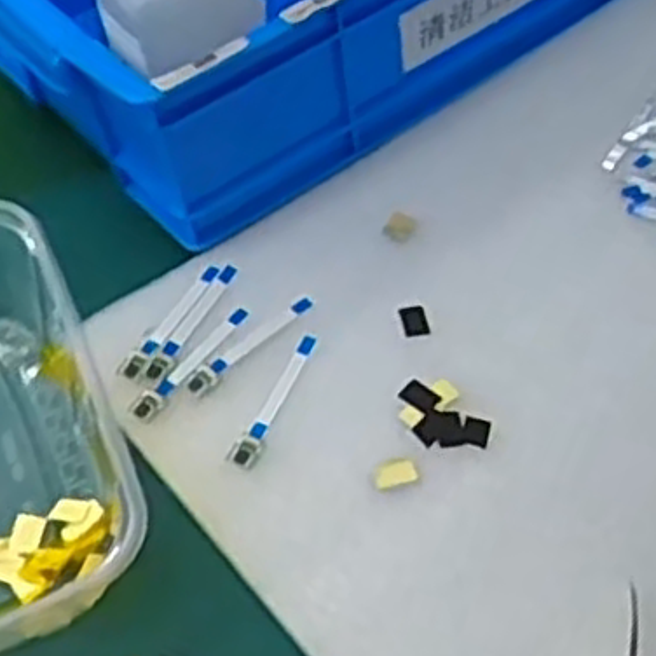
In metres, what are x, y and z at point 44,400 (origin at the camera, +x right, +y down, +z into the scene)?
(-0.108, 0.028, 0.441)

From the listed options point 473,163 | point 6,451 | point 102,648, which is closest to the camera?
point 102,648

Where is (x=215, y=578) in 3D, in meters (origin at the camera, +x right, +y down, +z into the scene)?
(-0.038, 0.086, 0.393)

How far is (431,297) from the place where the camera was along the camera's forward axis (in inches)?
17.39

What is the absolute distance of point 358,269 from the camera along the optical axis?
0.452 meters

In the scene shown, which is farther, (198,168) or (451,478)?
(198,168)

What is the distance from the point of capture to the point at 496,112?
49.3 centimetres

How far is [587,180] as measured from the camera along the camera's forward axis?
1.554 ft

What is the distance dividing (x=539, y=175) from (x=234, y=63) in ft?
0.475

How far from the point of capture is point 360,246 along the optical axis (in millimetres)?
457

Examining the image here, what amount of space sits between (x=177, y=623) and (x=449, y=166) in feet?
0.725

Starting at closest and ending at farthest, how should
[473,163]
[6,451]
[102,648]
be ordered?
[102,648] < [6,451] < [473,163]

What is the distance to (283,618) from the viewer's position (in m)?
0.381

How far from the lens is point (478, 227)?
462 millimetres

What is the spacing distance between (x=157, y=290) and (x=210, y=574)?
0.120m

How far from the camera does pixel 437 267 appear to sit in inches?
17.66

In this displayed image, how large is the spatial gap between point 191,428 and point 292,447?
39 mm

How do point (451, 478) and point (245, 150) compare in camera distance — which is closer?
point (451, 478)

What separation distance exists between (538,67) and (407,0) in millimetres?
77

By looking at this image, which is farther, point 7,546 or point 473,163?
point 473,163

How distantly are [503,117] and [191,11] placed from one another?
0.152m

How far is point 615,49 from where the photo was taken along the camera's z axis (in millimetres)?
503

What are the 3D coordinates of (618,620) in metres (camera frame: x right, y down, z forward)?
(0.097, 0.097, 0.364)
